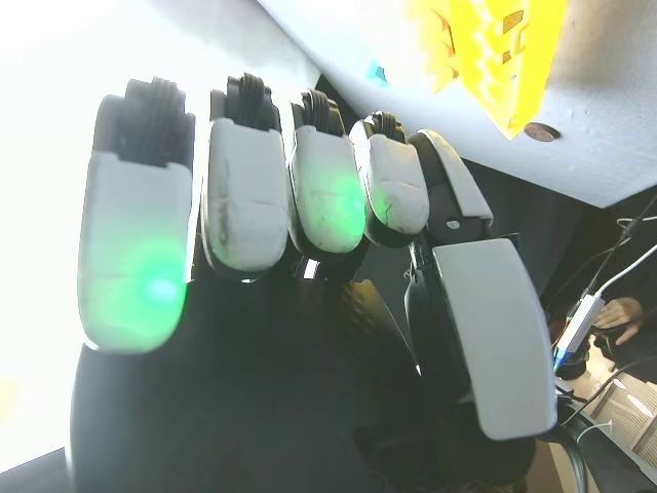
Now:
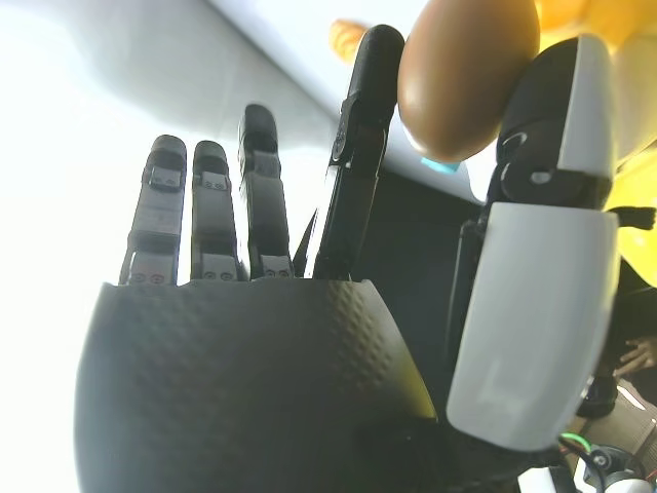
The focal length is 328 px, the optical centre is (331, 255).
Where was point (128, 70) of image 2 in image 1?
out of view
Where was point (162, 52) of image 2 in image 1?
out of view
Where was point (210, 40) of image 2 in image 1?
out of view
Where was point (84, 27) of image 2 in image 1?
out of view
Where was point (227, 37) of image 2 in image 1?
out of view
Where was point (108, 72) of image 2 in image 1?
out of view
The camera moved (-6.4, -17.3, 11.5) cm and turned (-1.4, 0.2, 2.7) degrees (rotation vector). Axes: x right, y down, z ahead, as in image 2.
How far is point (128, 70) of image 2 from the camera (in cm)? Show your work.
Match in image 1: out of view, so can't triangulate
Estimated depth ≈ 28.3 cm
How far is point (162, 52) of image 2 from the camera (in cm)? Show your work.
Match in image 1: out of view, so can't triangulate
Estimated depth ≈ 29.6 cm
